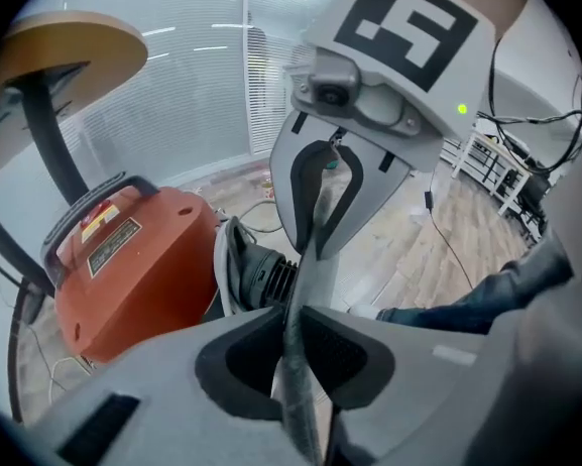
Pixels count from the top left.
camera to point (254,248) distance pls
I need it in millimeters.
roughly 140 millimeters

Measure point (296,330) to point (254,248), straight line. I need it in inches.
roughly 3.1 inches

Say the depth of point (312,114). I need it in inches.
roughly 3.4 inches

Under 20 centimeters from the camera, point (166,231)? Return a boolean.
true

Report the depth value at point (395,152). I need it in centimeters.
roughly 7.8 centimeters

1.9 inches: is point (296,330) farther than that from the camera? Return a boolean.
true

